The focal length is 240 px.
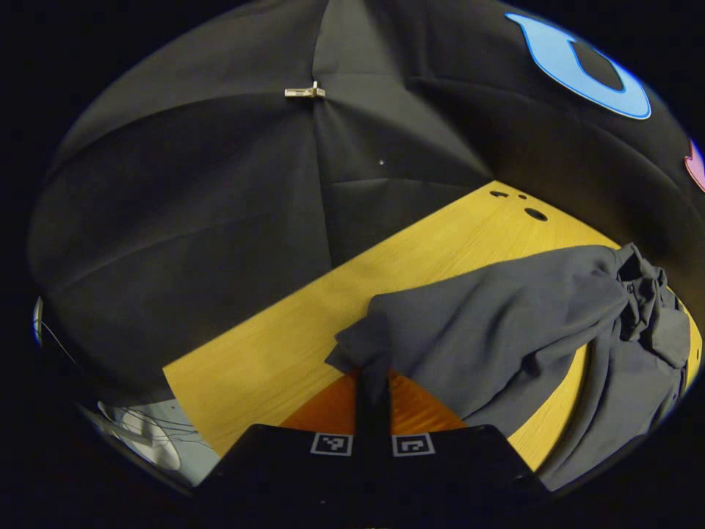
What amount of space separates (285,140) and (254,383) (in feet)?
1.671

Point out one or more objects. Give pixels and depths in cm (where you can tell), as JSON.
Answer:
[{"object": "yellow wooden tabletop", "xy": [272, 353], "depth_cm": 17.2}, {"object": "grey garment", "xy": [632, 389]}, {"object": "small pale clip", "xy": [305, 92]}, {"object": "grey sleeve", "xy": [493, 323], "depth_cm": 17.4}]

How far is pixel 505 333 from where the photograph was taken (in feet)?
0.523

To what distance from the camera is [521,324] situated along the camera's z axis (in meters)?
0.166

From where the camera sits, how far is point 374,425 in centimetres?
7.8

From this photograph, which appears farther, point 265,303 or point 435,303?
point 265,303

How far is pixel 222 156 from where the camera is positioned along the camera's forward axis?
1.266ft

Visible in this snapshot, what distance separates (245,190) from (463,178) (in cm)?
53.0

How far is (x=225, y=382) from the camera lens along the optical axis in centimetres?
14.7

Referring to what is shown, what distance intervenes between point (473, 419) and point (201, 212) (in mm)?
568

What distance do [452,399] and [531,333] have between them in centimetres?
10.3

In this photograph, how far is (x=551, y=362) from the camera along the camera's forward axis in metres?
0.127

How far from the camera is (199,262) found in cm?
46.5

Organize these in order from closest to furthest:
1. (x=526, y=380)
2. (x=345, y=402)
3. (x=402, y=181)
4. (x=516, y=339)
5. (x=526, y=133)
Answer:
(x=345, y=402) → (x=526, y=380) → (x=516, y=339) → (x=526, y=133) → (x=402, y=181)

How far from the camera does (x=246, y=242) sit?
512 mm

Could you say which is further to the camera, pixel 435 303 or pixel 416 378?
pixel 435 303

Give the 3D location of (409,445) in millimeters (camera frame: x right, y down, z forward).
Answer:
(18, 74, 59)

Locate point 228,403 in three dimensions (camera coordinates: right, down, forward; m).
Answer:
(-0.100, 0.119, 0.132)
